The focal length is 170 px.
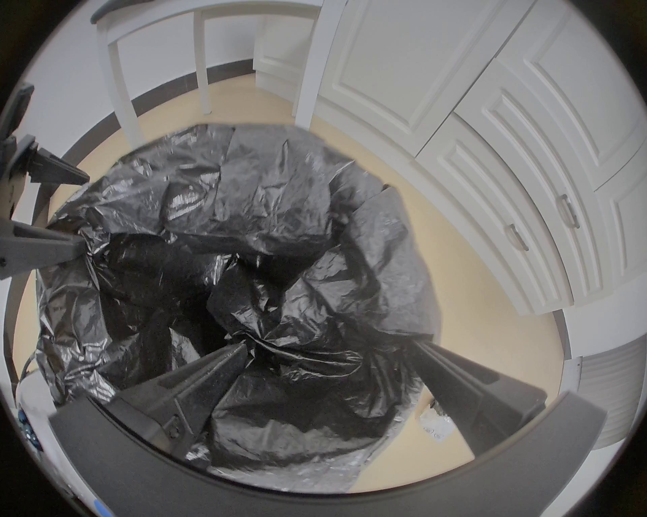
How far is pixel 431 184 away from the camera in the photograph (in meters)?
0.478

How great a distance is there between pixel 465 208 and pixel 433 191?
117 mm

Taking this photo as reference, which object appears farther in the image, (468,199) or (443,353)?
(468,199)

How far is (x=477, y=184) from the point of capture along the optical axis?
0.367m

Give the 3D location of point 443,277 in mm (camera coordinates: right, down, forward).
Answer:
(328, 51, 418)

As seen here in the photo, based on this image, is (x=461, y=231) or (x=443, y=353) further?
(x=461, y=231)

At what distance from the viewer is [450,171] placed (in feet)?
1.324

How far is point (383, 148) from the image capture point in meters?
0.499

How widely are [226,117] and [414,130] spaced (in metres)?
0.602

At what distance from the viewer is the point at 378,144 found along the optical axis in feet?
1.641

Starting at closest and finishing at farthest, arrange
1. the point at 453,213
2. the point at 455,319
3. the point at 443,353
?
the point at 443,353 < the point at 455,319 < the point at 453,213

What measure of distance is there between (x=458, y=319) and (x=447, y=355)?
456mm

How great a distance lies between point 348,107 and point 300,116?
0.368 metres

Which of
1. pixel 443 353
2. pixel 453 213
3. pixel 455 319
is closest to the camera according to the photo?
pixel 443 353

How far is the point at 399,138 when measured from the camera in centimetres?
43.6

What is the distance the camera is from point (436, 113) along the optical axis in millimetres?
318

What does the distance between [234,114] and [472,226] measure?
0.887 meters

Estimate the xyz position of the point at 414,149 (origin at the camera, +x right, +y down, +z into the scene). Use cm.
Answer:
(27.2, -32.4, 42.9)

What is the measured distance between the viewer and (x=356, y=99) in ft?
1.381

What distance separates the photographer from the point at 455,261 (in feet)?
1.500

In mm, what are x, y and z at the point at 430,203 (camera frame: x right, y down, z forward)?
(362, -189, 522)

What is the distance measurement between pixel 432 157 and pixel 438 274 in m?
0.337

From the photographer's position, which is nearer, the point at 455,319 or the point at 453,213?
the point at 455,319
